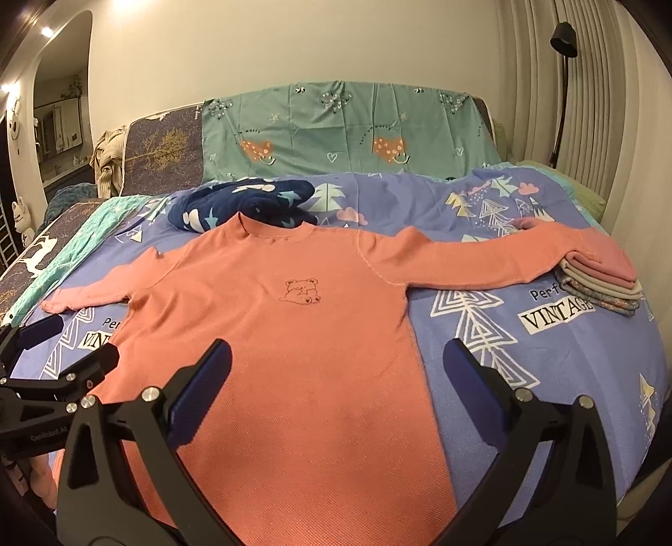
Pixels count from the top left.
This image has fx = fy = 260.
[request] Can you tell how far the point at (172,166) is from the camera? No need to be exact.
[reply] approx. 101 cm
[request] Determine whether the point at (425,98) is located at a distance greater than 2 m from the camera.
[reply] nope
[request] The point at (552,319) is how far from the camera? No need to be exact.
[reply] approx. 24 cm
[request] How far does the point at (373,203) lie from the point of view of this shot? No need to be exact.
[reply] approx. 71 cm
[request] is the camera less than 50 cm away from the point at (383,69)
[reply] nope
